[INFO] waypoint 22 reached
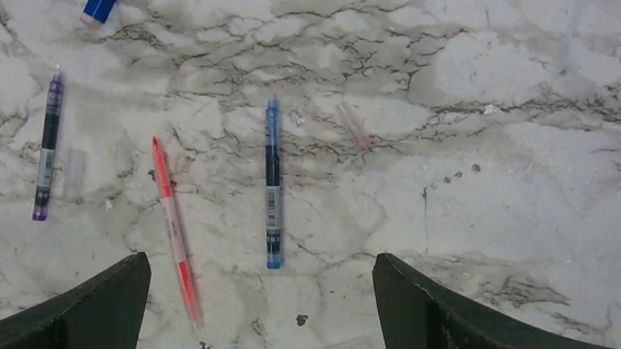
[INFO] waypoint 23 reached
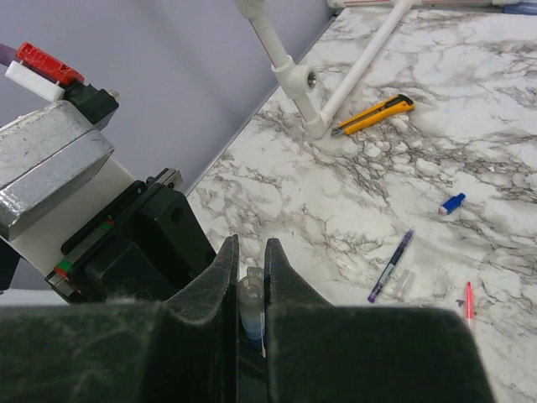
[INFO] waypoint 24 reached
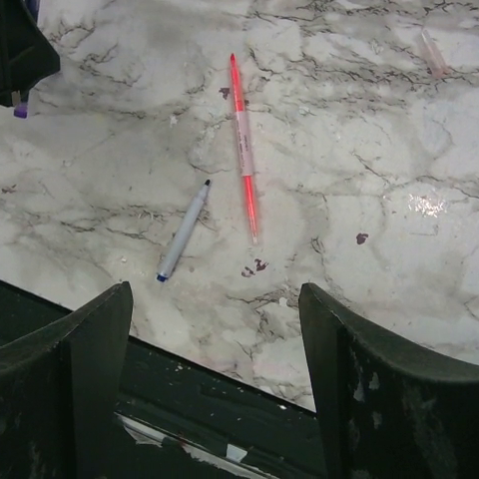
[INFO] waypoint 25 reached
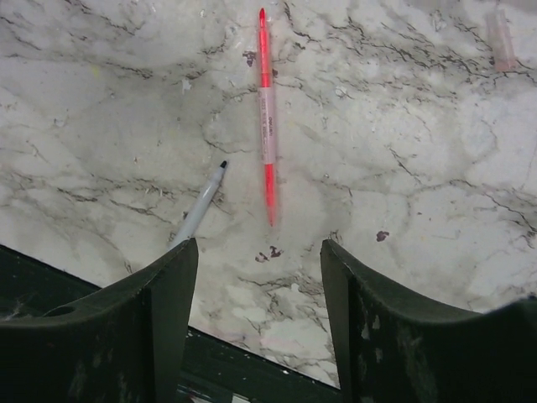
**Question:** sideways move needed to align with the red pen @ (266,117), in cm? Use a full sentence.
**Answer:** Measured sideways from the fingers, the position of the red pen @ (266,117) is 0.3 cm right.

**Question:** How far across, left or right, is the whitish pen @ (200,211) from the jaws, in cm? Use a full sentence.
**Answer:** I need to move sideways to line up with the whitish pen @ (200,211), and the move is 4.5 cm left.

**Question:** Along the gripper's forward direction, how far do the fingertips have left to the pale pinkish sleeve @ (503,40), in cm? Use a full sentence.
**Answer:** Looking down the gripper's axis, the fingertips are behind the pale pinkish sleeve @ (503,40) by 12.0 cm.

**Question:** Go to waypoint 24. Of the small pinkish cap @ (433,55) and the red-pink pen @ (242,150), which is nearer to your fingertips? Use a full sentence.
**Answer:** For the small pinkish cap @ (433,55) versus the red-pink pen @ (242,150), the item nearer the tool tip is the red-pink pen.

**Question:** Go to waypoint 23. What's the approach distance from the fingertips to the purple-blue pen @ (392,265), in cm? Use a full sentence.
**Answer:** The forward offset of the purple-blue pen @ (392,265) from the gripper's fingertips along the gripper's axis is 14.2 cm.

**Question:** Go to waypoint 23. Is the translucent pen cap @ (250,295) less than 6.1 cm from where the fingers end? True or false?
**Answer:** true

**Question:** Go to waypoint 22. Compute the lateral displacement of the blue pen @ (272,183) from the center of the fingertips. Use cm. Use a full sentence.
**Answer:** The horizontal offset in the image from the tool tip to the blue pen @ (272,183) is 0.4 cm right.

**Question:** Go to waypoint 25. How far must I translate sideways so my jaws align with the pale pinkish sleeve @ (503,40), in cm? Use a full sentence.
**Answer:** The side-to-side move that centers the gripper on the pale pinkish sleeve @ (503,40) is 14.7 cm right.

